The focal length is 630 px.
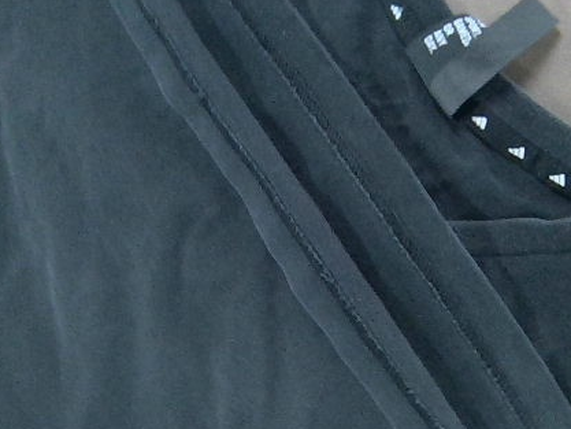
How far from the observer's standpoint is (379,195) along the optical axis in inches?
10.39

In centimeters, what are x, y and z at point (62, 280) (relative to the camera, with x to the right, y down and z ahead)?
(-11.6, 3.4, 33.5)

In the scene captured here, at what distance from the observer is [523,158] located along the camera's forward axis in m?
0.247

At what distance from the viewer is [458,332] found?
0.820 ft

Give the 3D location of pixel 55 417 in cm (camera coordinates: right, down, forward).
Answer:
(-12.4, 10.9, 34.2)

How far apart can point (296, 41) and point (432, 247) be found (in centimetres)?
10.6

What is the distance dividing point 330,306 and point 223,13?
13.8 cm

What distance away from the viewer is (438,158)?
10.18 inches

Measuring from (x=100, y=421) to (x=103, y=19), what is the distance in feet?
0.663

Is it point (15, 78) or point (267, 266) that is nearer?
point (267, 266)

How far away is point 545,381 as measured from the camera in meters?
0.238

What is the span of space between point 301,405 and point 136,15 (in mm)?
195

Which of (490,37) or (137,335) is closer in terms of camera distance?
(490,37)

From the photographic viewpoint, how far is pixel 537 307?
242 millimetres

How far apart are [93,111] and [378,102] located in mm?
140

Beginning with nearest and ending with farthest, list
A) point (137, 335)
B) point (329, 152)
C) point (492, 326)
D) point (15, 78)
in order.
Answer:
point (492, 326), point (329, 152), point (137, 335), point (15, 78)

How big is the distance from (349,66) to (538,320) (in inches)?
5.12

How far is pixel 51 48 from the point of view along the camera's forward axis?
327mm

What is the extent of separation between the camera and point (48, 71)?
0.328 m

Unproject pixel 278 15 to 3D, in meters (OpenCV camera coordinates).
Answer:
(-0.003, -0.086, 0.282)

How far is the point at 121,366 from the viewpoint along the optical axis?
32.2 cm

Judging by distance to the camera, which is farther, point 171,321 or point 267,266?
point 171,321

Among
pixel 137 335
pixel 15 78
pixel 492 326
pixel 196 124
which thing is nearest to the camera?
pixel 492 326
